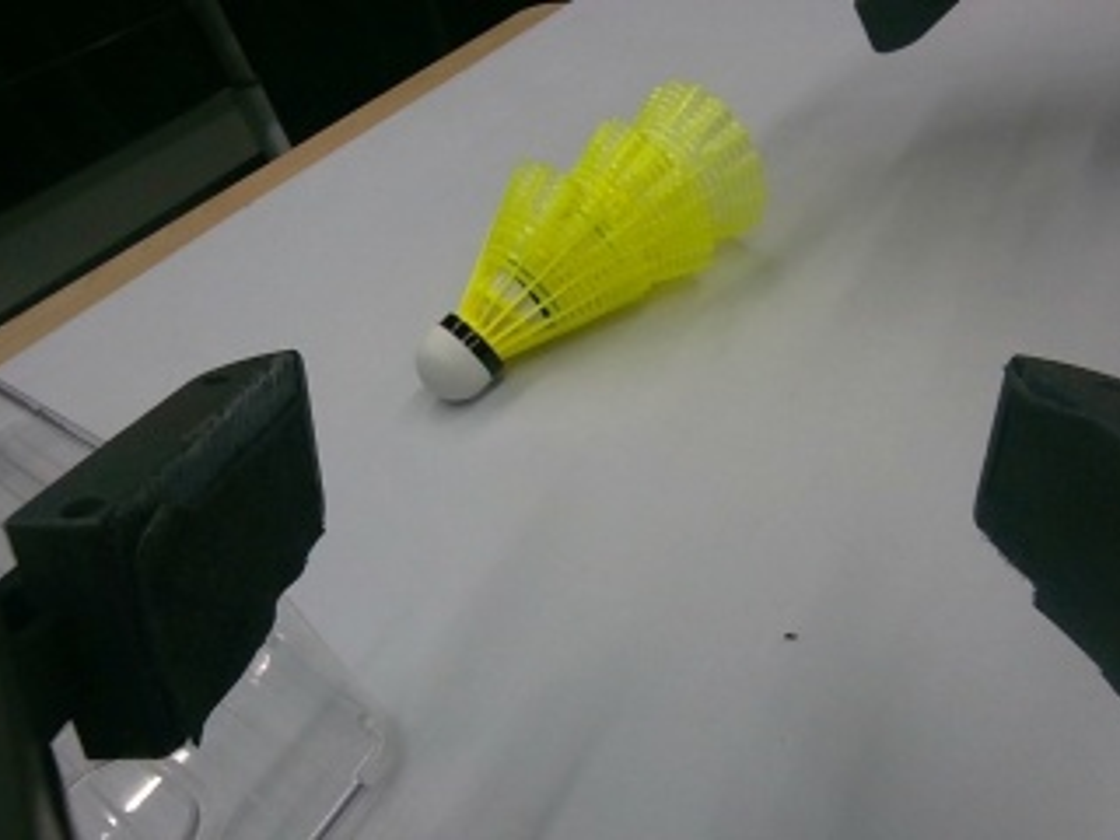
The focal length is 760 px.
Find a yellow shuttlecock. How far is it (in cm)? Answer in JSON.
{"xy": [607, 229], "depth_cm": 26.0}
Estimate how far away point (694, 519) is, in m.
0.208
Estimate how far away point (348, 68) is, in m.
1.820
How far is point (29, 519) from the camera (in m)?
0.062
